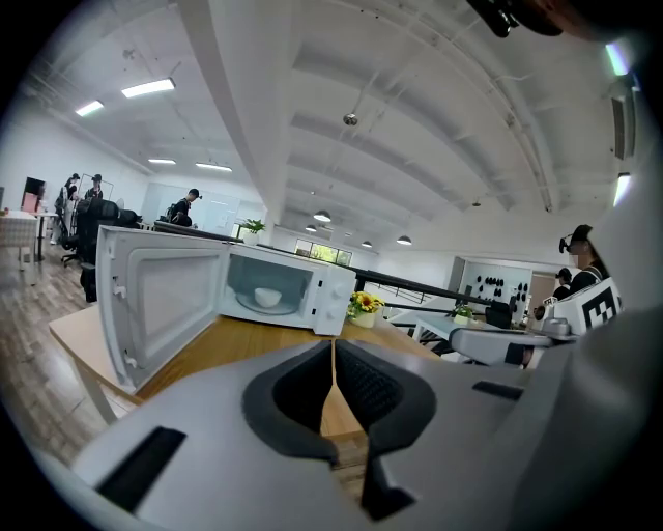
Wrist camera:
Quick one: how much further out is point (289, 185) than point (328, 332)?

Close to 426 centimeters.

Is it the case that point (263, 337) is closer to the camera than point (442, 279)? (yes/no)

Yes.

Range to point (289, 189)?

Approximately 494 centimeters.

From the camera's point of view, is point (276, 146) more than 460 centimeters away? (yes/no)

No.

How far into the scene is point (344, 151), counting from the camera?

Around 322 centimeters.

